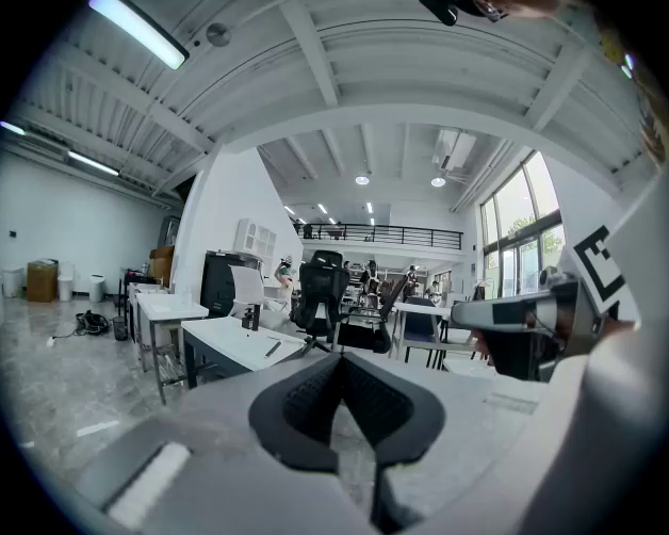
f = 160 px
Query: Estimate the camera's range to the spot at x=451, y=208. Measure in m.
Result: 5.38
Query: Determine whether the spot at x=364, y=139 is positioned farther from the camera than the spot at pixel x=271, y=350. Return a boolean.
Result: True
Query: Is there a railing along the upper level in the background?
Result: Yes, a dark railing runs along the upper level.
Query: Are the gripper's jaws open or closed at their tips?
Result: Closed at the tips
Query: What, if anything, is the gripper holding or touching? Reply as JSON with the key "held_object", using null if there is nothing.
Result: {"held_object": null}
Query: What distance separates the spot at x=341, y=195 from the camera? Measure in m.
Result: 6.51
